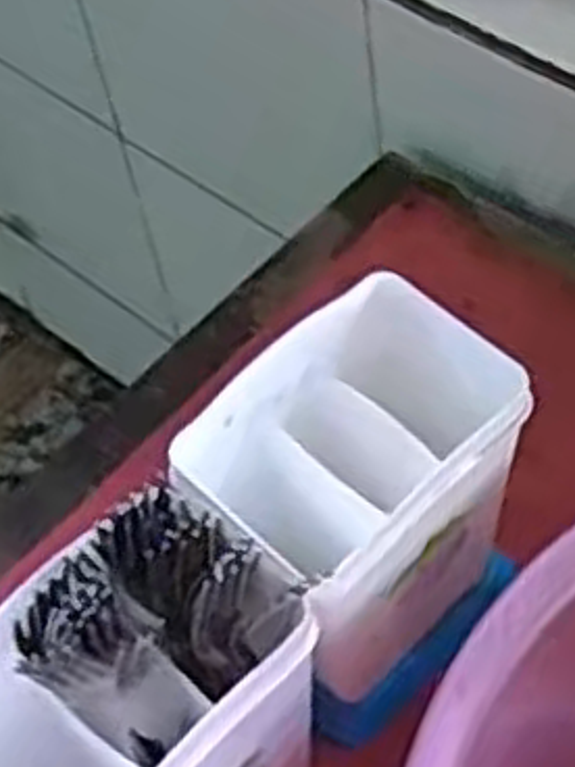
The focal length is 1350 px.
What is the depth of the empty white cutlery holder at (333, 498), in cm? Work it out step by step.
Endpoints: (394, 274), (348, 743)
Physical size ≈ 20.1 cm
Apparent size = √((394 − 348)² + (743 − 274)²) = 471 px
Distance from the camera = focal length × physical size ÷ apparent size = 1350 × 20.1 ÷ 471 = 57.6 cm
